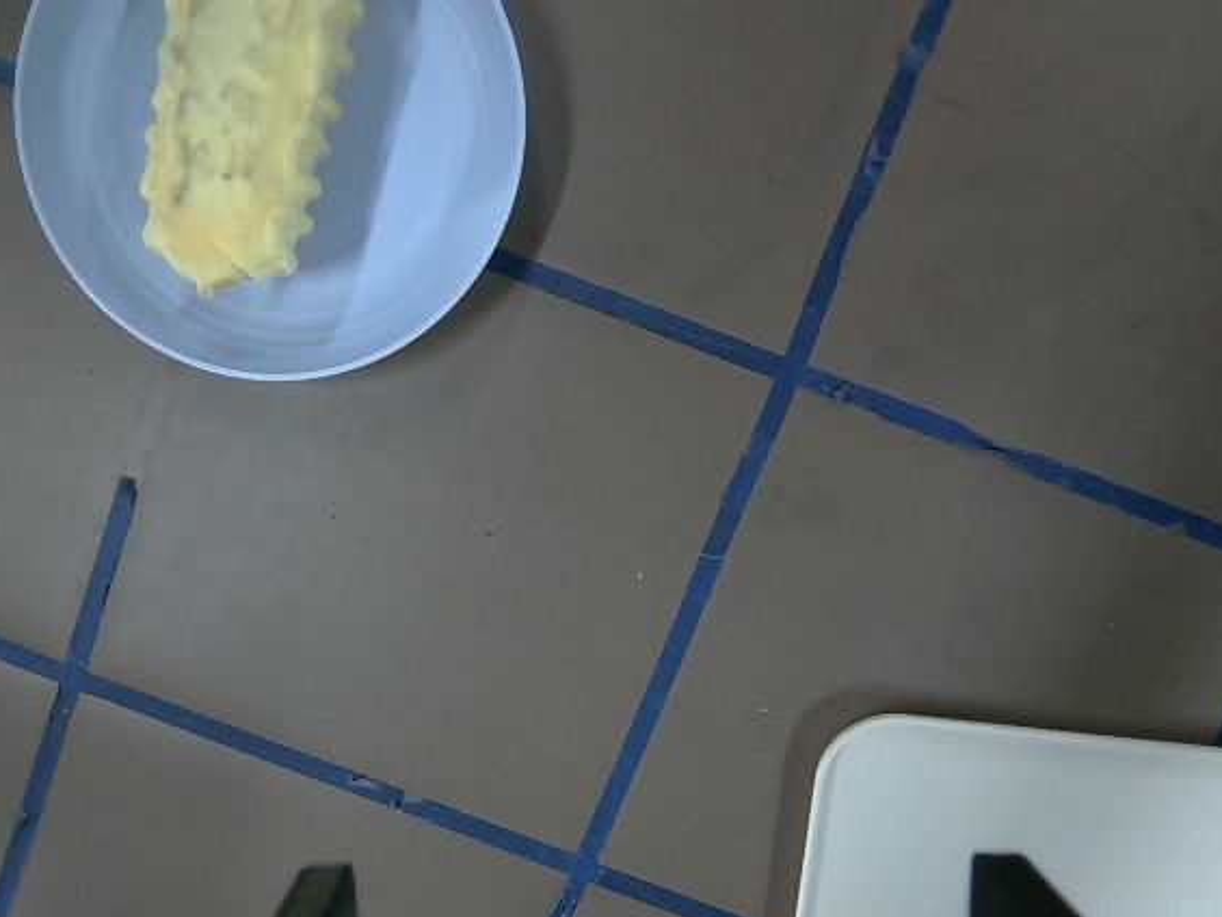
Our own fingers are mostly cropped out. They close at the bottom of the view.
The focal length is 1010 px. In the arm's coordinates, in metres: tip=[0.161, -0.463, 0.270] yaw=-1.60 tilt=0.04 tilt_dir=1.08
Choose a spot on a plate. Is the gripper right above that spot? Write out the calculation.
Plate: at (420, 171)
Going straight down, the gripper lands at: (636, 594)
Gap right in the image: about -0.084 m
Gap up in the image: about 0.177 m
Image right, in the arm's axes = (cos(yaw), sin(yaw)) = (cos(-1.60), sin(-1.60)) = (-0.029, -1.000)
Image up, in the arm's axes = (-sin(yaw), cos(yaw)) = (1.000, -0.029)
Move = gap right * image right + gap up * image up = -0.084 * (-0.029, -1.000) + 0.177 * (1.000, -0.029) = (0.179, 0.079) m
Goal = tip + move = (0.161, -0.463) + (0.179, 0.079) = (0.340, -0.384) m
Length of the move = sqrt(0.179^2 + 0.079^2) = 0.196 m
Lined up (within 0.02 m)? 0.196 >= 0.02, so no
